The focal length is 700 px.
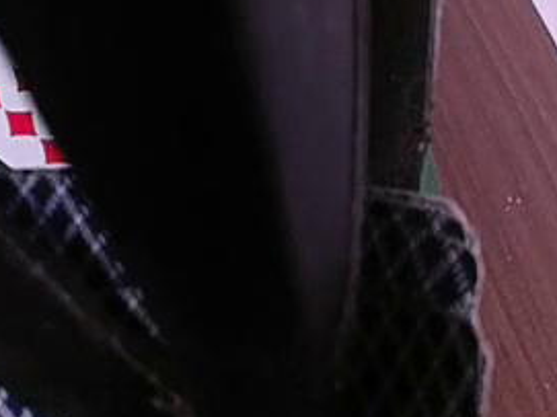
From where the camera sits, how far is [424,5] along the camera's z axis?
8.1 centimetres

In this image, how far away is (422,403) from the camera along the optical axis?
2.44 inches

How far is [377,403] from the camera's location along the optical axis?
0.06 meters

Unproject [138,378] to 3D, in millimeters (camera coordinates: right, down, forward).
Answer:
(-12, 15, 60)

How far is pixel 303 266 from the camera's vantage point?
41 mm

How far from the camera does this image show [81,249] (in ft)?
0.20

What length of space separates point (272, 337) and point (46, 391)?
0.02m

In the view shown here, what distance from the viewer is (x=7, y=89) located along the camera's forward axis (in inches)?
10.05

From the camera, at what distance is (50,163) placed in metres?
0.26

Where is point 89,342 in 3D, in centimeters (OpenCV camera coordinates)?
(-1.6, 1.2, 5.9)

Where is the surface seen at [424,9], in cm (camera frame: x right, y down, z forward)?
(1.8, -2.4, 8.1)

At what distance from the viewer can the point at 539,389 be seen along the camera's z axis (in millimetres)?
378

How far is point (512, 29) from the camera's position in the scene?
1.538 feet

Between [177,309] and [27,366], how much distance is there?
0.02 metres

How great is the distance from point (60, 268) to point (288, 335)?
25 millimetres

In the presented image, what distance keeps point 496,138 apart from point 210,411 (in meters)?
0.39
